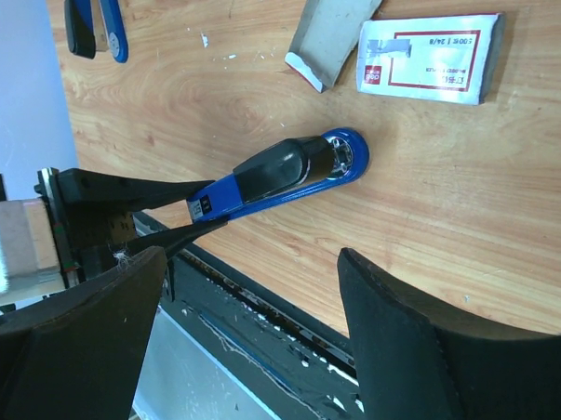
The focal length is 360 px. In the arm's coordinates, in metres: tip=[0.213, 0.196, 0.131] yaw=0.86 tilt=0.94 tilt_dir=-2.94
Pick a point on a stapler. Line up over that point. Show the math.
Stapler: at (92, 9)
Where the gripper would land: (398, 196)
Error right in the image ~ -0.385 m
Error up in the image ~ 0.146 m
Image right, in the arm's axes = (cos(yaw), sin(yaw)) = (cos(0.86), sin(0.86)) = (0.652, 0.758)
Image up, in the arm's axes = (-sin(yaw), cos(yaw)) = (-0.758, 0.652)
Move = error right * image right + error up * image up = -0.385 * (0.652, 0.758) + 0.146 * (-0.758, 0.652) = (-0.362, -0.197) m
New position = tip + move = (0.213, 0.196) + (-0.362, -0.197) = (-0.149, -0.001) m
Distance to move = sqrt((-0.362)**2 + (-0.197)**2) = 0.412 m
Lined up before the move (within 0.02 m)? 0.412 >= 0.02, so no
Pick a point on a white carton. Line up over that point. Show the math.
White carton: at (441, 58)
Where the gripper would land: (398, 196)
Error right in the image ~ 0.020 m
Error up in the image ~ 0.081 m
Image right, in the arm's axes = (cos(yaw), sin(yaw)) = (cos(0.86), sin(0.86)) = (0.652, 0.758)
Image up, in the arm's axes = (-sin(yaw), cos(yaw)) = (-0.758, 0.652)
Move = error right * image right + error up * image up = 0.020 * (0.652, 0.758) + 0.081 * (-0.758, 0.652) = (-0.048, 0.068) m
New position = tip + move = (0.213, 0.196) + (-0.048, 0.068) = (0.165, 0.264) m
Distance to move = sqrt((-0.048)**2 + 0.068**2) = 0.083 m
Lined up before the move (within 0.02 m)? 0.083 >= 0.02, so no
